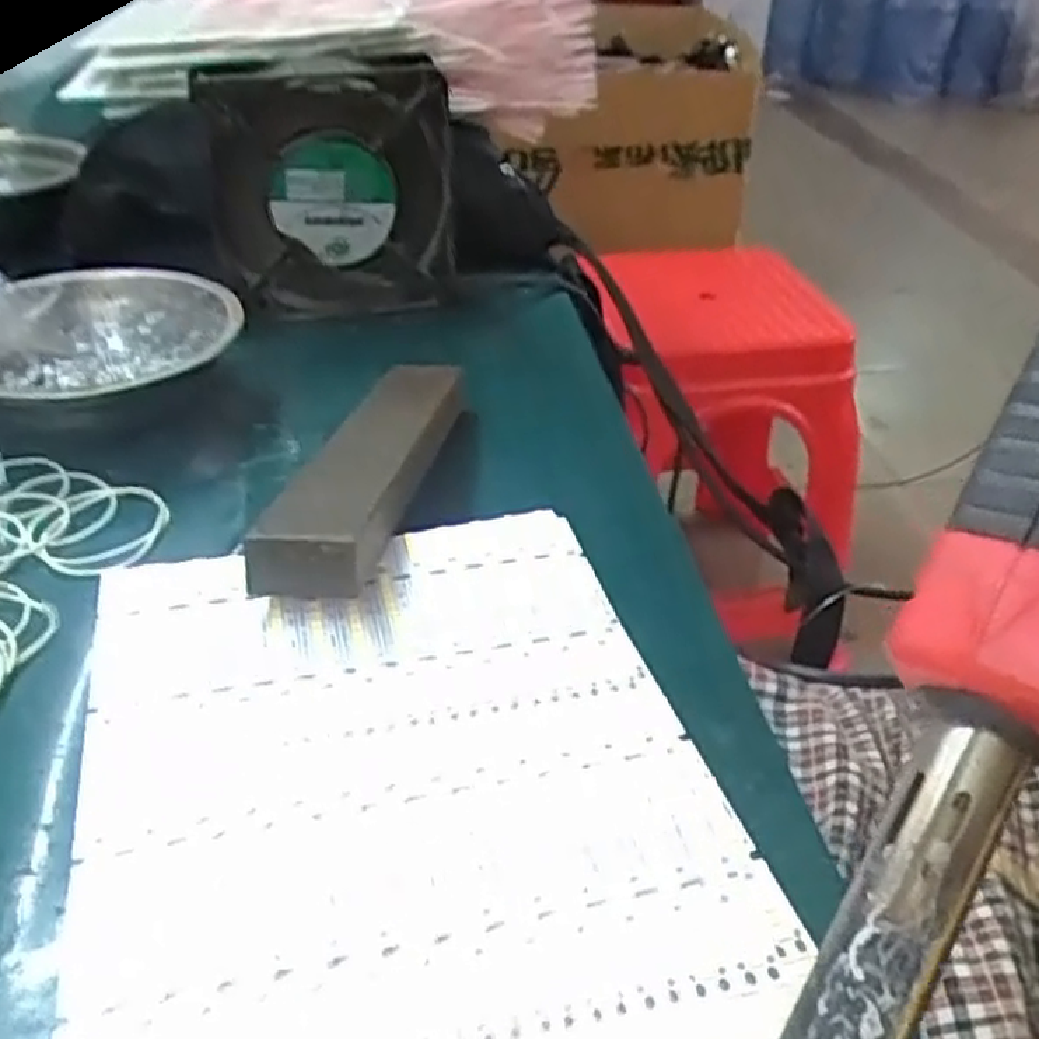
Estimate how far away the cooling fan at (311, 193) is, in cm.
51.9
